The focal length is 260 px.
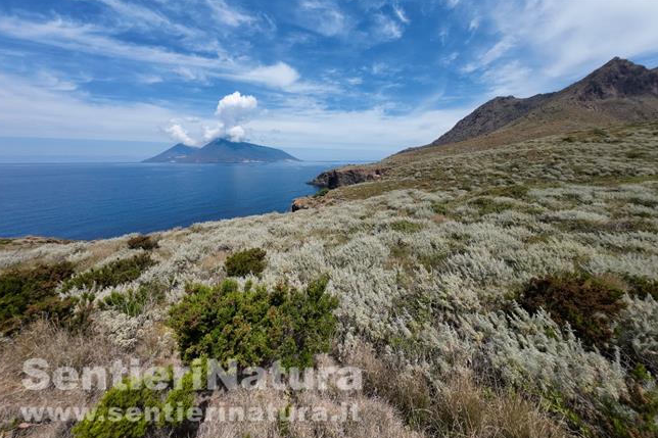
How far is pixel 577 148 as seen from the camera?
98.4 feet

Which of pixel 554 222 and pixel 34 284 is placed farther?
pixel 554 222

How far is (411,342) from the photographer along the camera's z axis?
3292mm

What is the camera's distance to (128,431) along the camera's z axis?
2067mm

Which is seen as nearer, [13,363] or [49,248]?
[13,363]

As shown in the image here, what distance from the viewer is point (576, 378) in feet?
7.61

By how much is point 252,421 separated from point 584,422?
283 cm

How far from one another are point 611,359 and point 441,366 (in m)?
1.72

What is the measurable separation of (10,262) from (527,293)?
59.0 feet

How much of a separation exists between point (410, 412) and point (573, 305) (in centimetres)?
252

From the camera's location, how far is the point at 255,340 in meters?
3.10

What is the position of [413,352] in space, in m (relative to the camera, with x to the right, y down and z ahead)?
(1.00, 1.59, 3.11)

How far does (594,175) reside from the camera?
20401 millimetres

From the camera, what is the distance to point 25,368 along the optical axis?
2.99 metres

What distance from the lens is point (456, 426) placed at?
228cm

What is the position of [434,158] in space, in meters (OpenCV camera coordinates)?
(20.01, -11.34, 50.19)

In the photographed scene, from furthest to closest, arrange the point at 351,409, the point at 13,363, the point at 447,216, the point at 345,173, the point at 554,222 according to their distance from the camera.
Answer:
the point at 345,173, the point at 447,216, the point at 554,222, the point at 13,363, the point at 351,409

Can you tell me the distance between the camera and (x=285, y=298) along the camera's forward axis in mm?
3895

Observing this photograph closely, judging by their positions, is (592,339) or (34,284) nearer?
(592,339)

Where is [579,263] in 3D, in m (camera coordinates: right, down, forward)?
(4.86, 0.88, 5.11)

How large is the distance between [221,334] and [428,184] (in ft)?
89.5

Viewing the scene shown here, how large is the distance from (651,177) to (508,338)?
2401 centimetres

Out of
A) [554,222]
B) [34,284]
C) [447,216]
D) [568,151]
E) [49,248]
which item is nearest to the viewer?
[34,284]
